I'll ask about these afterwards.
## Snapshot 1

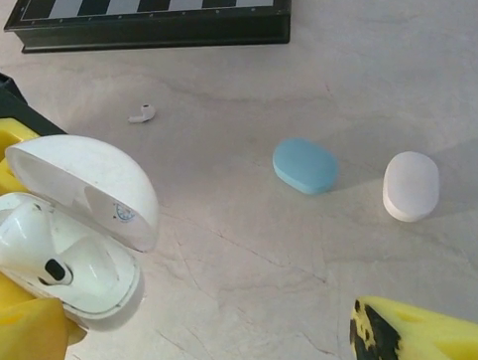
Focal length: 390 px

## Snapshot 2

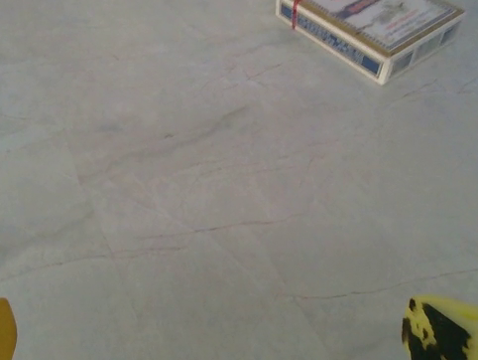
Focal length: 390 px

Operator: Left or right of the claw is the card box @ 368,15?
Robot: right
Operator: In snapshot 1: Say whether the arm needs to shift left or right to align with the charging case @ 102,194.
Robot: left
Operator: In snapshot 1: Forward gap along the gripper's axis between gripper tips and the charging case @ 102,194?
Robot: 1.3 cm
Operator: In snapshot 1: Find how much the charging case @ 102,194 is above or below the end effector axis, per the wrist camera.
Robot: up: 2.6 cm
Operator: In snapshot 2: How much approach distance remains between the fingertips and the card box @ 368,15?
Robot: 16.7 cm
